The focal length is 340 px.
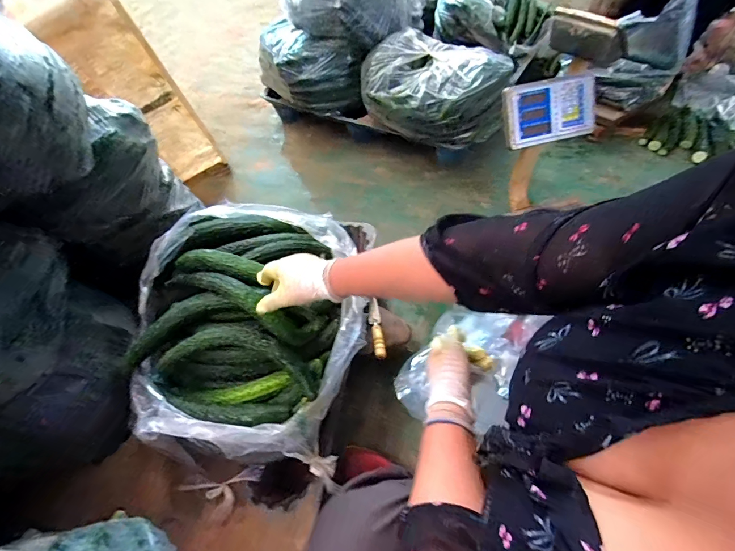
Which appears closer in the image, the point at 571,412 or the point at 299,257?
the point at 571,412

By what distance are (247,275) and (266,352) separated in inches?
5.62

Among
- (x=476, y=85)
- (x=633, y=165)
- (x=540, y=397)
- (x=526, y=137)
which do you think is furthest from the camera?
(x=633, y=165)

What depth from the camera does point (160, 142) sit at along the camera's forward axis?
1.237 m

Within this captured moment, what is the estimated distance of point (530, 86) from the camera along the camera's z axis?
2.781ft

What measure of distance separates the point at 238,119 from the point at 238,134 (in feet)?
0.446

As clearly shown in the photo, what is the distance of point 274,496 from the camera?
24.58 inches

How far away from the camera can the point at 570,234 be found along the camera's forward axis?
0.262 meters

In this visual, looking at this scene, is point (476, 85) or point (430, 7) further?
point (430, 7)

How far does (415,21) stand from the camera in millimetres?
1534

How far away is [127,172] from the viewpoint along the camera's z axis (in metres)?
0.756

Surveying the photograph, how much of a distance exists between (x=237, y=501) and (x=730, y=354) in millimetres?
723

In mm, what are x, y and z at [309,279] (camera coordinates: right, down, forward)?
(-79, 6, 464)

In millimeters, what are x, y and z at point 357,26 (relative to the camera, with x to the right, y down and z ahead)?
(-35, -874, 1188)

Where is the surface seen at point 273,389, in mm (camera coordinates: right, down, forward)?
(-155, 189, 559)

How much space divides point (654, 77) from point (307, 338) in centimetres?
157.8

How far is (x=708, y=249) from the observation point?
163 mm

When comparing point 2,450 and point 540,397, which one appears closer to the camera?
point 540,397

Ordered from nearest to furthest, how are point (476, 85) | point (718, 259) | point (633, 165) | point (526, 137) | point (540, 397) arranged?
point (718, 259), point (540, 397), point (526, 137), point (476, 85), point (633, 165)

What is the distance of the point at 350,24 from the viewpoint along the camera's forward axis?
46.05 inches

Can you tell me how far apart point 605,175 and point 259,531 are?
1487 millimetres

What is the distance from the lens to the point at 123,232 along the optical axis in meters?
0.750

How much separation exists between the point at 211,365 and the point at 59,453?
35.6 cm
